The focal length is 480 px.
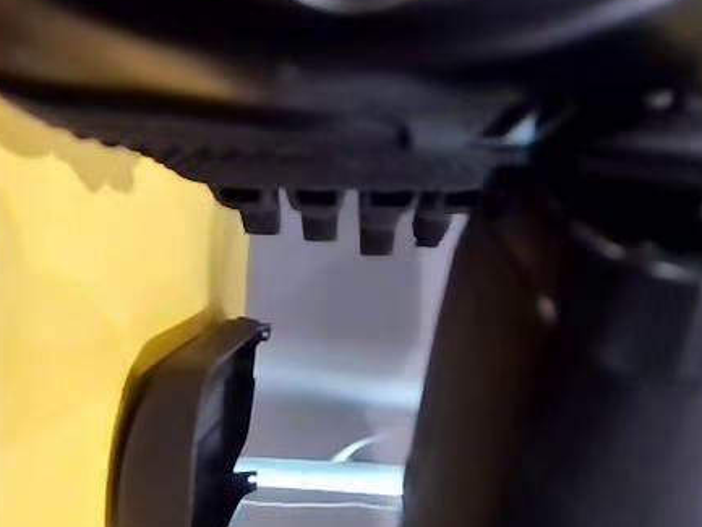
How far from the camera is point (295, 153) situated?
6.2cm

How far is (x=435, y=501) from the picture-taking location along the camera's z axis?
0.060 m

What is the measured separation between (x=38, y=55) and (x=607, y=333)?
58 millimetres

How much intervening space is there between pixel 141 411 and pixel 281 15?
0.836ft

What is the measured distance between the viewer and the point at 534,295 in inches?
1.75

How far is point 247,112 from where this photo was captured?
52 millimetres

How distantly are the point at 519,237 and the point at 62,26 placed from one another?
1.86 inches

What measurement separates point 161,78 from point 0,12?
0.015 metres

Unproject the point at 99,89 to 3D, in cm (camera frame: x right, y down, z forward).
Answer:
(-2.6, -1.8, 5.0)

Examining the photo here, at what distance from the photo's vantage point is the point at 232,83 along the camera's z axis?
0.049 m

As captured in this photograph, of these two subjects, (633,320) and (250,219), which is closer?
(633,320)

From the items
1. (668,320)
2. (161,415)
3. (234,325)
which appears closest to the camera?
(668,320)

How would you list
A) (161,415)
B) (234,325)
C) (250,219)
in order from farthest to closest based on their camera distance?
(234,325), (161,415), (250,219)

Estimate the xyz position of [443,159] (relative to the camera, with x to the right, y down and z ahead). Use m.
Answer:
(0.011, -0.013, 0.061)

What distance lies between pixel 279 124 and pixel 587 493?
0.047 meters

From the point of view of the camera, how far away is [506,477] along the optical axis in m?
0.047

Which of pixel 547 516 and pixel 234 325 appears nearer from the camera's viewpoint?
pixel 547 516

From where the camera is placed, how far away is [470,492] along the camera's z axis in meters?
0.052

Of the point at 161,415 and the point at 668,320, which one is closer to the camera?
the point at 668,320

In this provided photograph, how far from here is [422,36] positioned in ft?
0.148

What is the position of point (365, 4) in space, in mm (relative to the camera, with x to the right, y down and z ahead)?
(1, -23, 44)

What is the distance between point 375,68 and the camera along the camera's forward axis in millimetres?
47
